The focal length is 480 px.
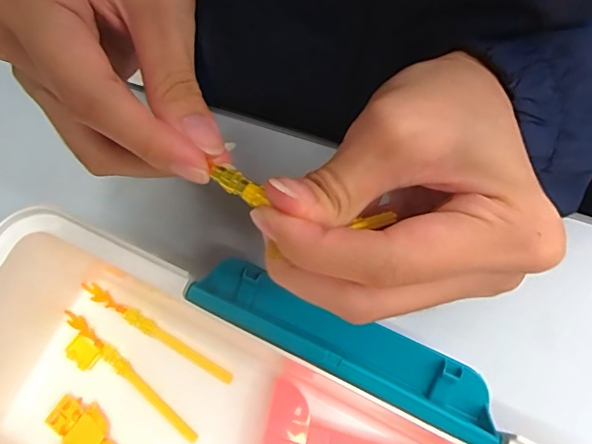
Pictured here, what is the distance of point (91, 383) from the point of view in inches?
9.63

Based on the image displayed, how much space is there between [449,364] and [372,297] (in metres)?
0.07

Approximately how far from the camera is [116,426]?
0.24m

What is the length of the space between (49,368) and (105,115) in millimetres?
161

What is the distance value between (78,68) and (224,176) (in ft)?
0.18

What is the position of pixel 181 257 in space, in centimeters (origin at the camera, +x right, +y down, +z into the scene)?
(-6.5, 1.9, 26.6)

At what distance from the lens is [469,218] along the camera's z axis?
14.2 centimetres

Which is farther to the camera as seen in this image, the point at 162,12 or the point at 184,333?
the point at 184,333

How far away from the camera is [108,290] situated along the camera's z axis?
0.839 ft

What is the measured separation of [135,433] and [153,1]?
7.88 inches

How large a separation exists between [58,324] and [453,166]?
0.21 metres

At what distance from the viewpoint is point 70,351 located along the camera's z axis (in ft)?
0.80

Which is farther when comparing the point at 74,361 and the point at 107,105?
the point at 74,361

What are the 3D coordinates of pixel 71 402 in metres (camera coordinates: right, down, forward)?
(-0.113, 0.090, 0.239)

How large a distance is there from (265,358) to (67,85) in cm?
16.6

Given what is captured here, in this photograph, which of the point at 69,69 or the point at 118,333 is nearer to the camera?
the point at 69,69

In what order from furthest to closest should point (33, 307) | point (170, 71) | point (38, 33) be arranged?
point (33, 307), point (170, 71), point (38, 33)

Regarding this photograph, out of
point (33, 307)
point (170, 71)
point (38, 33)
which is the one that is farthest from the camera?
point (33, 307)

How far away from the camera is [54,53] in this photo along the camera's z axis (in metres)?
0.14

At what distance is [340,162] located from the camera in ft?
0.52

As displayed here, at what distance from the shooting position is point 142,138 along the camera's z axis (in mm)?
145

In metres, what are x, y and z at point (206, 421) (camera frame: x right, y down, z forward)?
(-0.045, 0.097, 0.241)

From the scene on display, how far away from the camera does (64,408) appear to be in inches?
9.30
